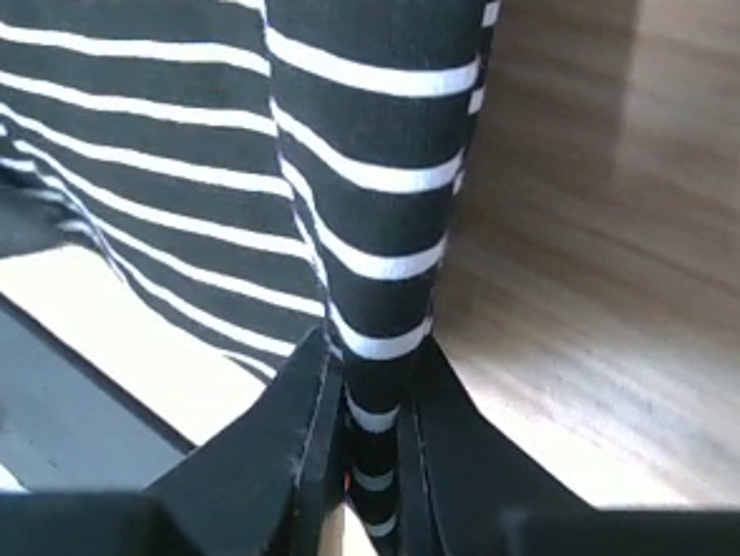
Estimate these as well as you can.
Input: Tell me the distance from the viewpoint to the spot at [182, 418].
Output: 25.9cm
Input: Tell me how far into the scene the spot at [426, 496] sits, measured from the camera.
Output: 8.6cm
Input: From the viewpoint of this shot, is the spot at [517, 345] under 30cm away? (Y/N)
Output: Y
Input: Please report the distance between the lens and the spot at [612, 348].
Output: 13.4cm
Input: How far is the spot at [263, 184] from me, looking through this camera?
Output: 16.7cm
Input: What depth does the camera see the spot at [275, 355] at?
Output: 19.2cm
